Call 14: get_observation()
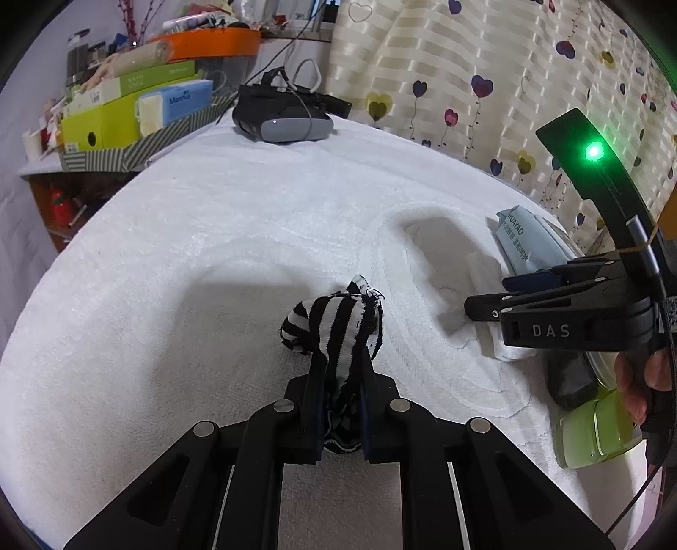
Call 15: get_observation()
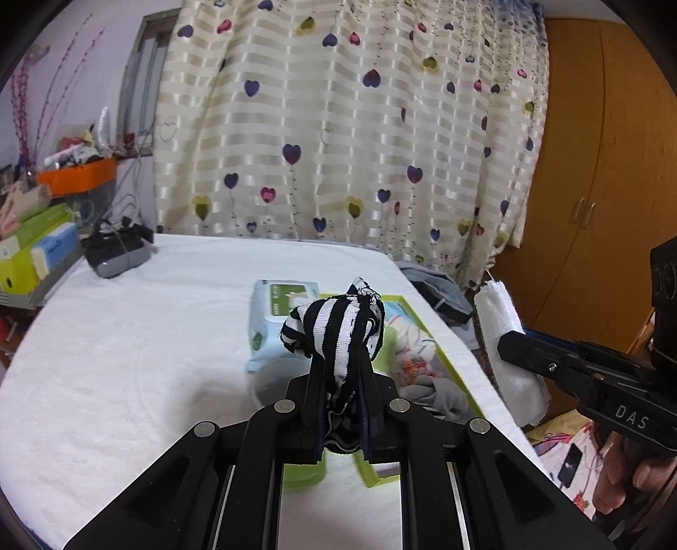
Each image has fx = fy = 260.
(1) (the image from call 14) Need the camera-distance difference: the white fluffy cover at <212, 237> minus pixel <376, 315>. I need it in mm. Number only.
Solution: 61
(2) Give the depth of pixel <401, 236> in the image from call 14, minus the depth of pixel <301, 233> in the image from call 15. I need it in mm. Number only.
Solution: -600
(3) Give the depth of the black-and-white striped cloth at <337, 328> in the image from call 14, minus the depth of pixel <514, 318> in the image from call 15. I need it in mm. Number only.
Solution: -38
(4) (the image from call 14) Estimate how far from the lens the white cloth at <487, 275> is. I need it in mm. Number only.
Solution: 222
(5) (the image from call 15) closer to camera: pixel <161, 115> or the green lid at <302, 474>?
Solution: green lid at <302, 474>
